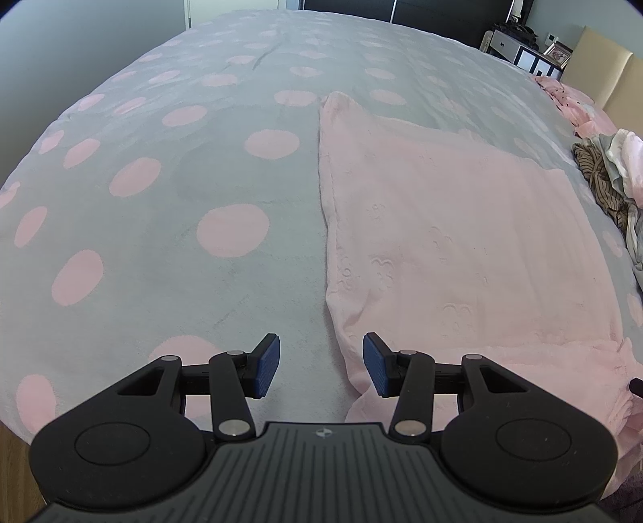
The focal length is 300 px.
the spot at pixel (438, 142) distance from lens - 40.6 cm
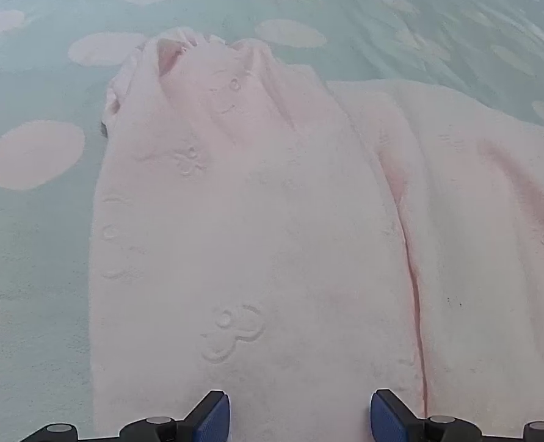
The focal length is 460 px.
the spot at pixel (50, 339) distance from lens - 18.8 cm
